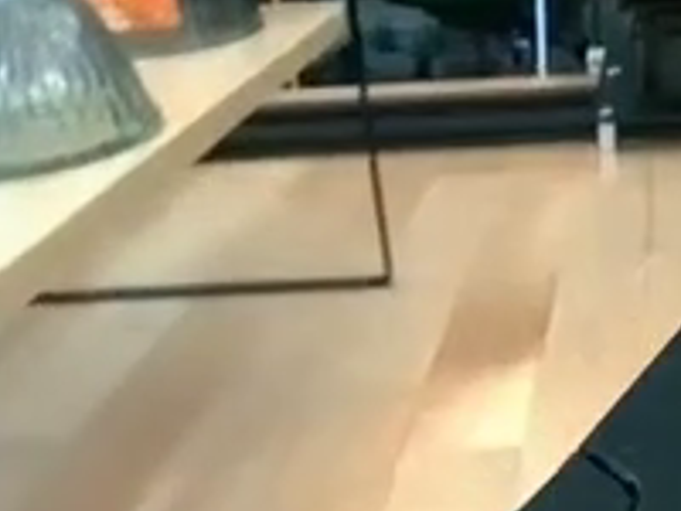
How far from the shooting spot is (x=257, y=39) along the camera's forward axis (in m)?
0.49

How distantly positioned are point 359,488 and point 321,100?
0.49m

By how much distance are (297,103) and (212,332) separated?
34.1cm

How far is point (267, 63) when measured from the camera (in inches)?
17.50

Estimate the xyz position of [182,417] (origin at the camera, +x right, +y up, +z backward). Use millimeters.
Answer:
(-62, -67, -500)

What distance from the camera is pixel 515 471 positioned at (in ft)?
1.37

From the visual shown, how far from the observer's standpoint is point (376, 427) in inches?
18.28

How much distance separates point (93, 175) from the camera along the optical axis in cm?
34.0

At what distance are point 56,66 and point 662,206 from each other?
0.39m

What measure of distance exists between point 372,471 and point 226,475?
0.189 ft

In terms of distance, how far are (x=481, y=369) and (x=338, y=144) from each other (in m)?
0.35

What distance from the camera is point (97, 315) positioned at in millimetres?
612

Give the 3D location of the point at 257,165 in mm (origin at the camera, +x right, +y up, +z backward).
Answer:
(-54, 64, -804)

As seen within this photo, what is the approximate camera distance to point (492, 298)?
1.817 ft

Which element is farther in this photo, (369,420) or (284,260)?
(284,260)

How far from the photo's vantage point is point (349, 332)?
21.49 inches

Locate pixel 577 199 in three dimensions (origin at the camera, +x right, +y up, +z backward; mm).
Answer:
(142, 33, -657)

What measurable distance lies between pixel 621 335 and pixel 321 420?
136 mm

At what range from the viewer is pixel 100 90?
0.35m
